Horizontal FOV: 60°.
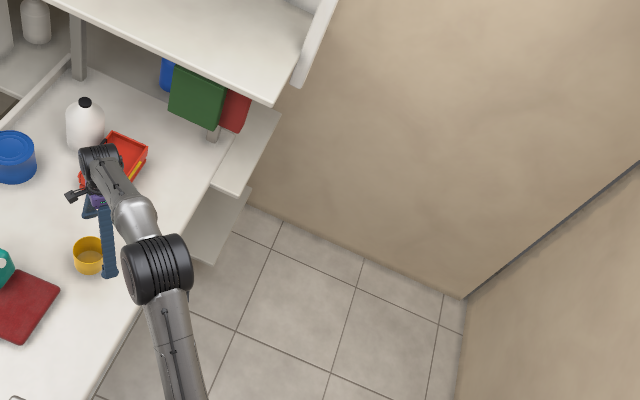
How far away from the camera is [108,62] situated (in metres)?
2.27

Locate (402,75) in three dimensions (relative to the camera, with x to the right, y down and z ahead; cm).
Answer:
(31.9, -48.1, 216.0)

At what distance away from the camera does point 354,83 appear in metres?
2.26

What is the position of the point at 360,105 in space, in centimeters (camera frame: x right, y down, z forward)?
(16.9, -39.4, 233.1)

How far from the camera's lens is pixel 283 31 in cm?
190.6

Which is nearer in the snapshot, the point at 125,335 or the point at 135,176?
the point at 135,176

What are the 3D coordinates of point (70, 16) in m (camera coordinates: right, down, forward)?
(-0.857, -0.630, 1.919)

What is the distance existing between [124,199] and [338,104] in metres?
1.37

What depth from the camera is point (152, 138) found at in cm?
211.7

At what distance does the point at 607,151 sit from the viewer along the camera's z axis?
2146 millimetres

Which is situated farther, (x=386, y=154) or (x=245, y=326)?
(x=245, y=326)

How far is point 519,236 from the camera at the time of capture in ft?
8.66

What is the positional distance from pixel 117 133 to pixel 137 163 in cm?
13.9

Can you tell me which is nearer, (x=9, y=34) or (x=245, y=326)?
(x=9, y=34)

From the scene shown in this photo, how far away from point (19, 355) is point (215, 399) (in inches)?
42.19

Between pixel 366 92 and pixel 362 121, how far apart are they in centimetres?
15.8

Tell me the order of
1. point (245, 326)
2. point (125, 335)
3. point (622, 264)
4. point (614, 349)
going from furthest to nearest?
point (245, 326) → point (125, 335) → point (622, 264) → point (614, 349)

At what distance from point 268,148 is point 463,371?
1.51m

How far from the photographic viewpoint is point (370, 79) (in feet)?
7.28

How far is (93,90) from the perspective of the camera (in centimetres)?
215.3

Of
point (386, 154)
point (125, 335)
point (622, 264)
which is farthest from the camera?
point (386, 154)

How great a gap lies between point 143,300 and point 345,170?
169.9cm

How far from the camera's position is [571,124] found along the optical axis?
2.10m
